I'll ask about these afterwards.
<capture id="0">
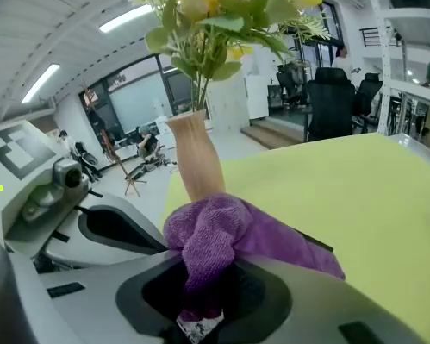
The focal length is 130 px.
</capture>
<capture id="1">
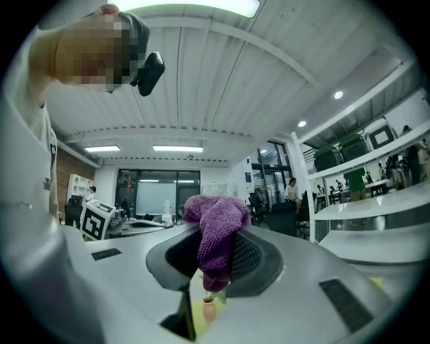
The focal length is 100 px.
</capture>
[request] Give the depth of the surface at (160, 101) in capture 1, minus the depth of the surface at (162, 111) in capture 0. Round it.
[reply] -1.5 metres
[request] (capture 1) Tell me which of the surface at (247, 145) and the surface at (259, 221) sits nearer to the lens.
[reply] the surface at (247, 145)
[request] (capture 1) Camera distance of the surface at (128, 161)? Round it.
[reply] approximately 3.4 metres
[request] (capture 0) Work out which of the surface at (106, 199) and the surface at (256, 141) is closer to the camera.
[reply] the surface at (106, 199)
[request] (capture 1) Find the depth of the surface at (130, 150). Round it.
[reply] approximately 2.8 metres
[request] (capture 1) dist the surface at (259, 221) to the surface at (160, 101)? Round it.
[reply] approximately 4.7 metres
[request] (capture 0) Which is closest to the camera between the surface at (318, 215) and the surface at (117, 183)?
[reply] the surface at (318, 215)
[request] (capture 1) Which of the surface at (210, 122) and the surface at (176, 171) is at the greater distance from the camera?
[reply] the surface at (176, 171)
